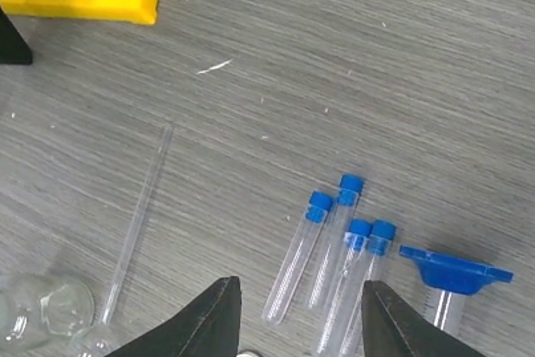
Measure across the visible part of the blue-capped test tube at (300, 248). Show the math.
Actual size ≈ 8.5 cm
Edge pixels: (269, 323), (325, 192)
Size in pixels = √((325 - 269)² + (323 - 192)²) = 142 px
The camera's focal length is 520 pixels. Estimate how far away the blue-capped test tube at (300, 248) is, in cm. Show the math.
Depth = focal length · actual size / size in pixels = 520 · 8.5 / 142 = 31.1 cm
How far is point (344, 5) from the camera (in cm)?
32.8
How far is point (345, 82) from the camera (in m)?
0.322
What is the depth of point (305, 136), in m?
0.325
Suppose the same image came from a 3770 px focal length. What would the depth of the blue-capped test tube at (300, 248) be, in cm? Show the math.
Depth = focal length · actual size / size in pixels = 3770 · 8.5 / 142 = 225.7 cm
